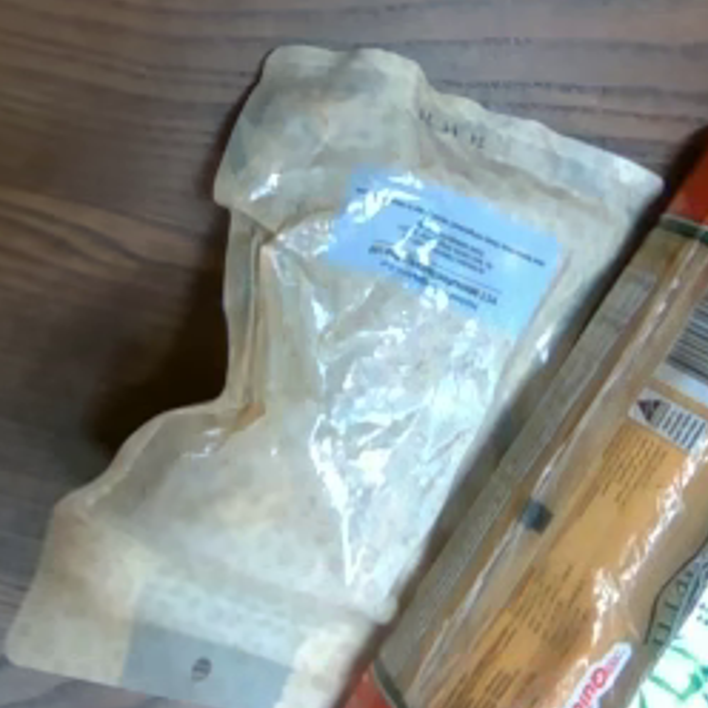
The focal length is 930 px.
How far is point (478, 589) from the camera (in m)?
0.297
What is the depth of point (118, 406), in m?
0.325
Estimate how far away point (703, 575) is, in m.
0.283
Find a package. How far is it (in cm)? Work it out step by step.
Position in the image: (429, 221)
Edge pixels: (193, 698), (472, 104)
Size in the image = sqrt((472 - 193)^2 + (698 - 104)^2) = 656 px
Actual size ≈ 21.8 cm
Depth = focal length * actual size / size in the image = 930 * 21.8 / 656 = 30.9 cm
